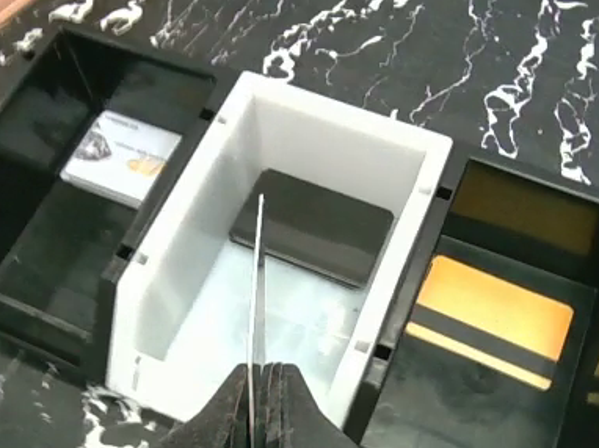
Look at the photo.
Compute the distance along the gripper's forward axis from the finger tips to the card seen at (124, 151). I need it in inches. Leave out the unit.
9.8
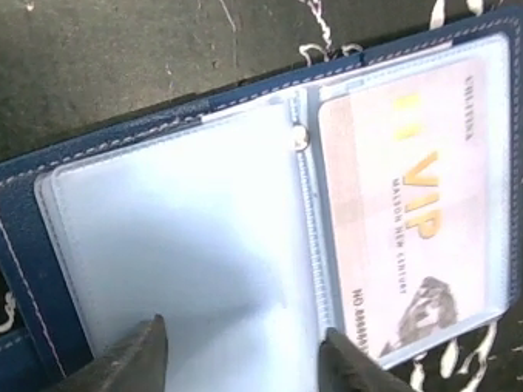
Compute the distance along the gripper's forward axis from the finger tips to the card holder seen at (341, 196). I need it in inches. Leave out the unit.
1.7
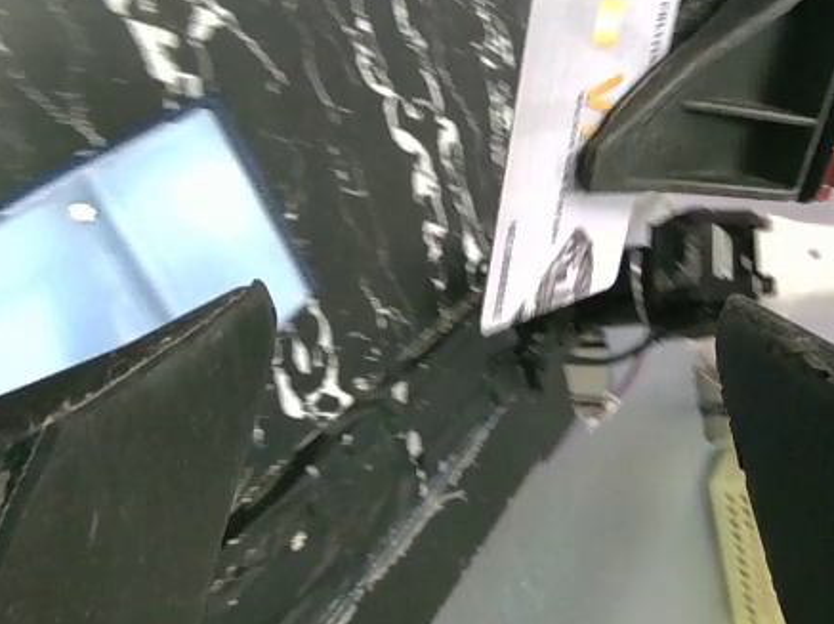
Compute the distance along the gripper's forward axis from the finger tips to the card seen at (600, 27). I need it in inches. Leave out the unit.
2.2
